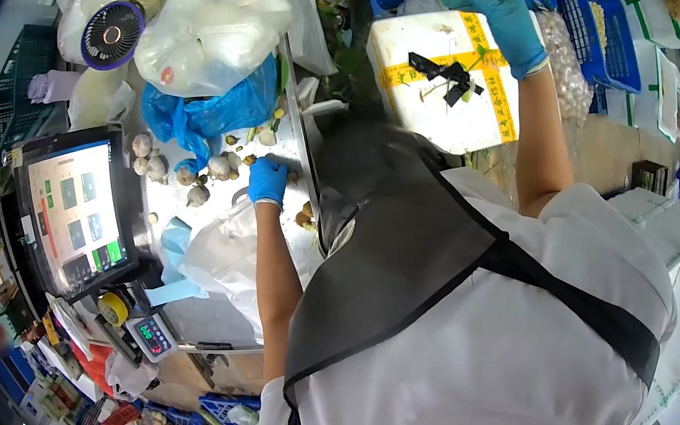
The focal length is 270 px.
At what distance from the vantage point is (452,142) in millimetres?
734

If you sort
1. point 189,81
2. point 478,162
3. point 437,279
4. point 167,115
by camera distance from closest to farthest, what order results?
point 437,279, point 189,81, point 167,115, point 478,162

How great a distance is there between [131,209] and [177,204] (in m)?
0.156

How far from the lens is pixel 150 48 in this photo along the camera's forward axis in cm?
34.9

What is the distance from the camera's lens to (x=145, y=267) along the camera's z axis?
2.242 feet

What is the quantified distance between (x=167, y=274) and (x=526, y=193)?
0.901m

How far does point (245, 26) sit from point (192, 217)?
51.4cm

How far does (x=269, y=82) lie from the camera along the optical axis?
50.3 centimetres

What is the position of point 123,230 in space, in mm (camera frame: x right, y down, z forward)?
(-630, 51, 604)

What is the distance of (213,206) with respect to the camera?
2.140ft

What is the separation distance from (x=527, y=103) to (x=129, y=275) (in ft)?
3.301

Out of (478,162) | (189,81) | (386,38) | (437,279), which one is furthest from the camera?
(478,162)

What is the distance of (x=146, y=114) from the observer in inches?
19.48

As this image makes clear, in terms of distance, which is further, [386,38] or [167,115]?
[386,38]

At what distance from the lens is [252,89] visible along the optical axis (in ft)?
1.520

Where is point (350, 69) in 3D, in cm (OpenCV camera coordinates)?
(3.5, -64.3, 110.7)

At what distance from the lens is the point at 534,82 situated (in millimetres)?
231

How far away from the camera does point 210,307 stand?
78.5 centimetres

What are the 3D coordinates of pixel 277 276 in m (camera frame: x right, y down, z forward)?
(-0.106, 0.107, 0.440)

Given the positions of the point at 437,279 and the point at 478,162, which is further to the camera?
the point at 478,162

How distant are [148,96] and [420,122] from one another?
2.349 feet

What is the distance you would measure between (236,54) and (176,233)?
0.515 m
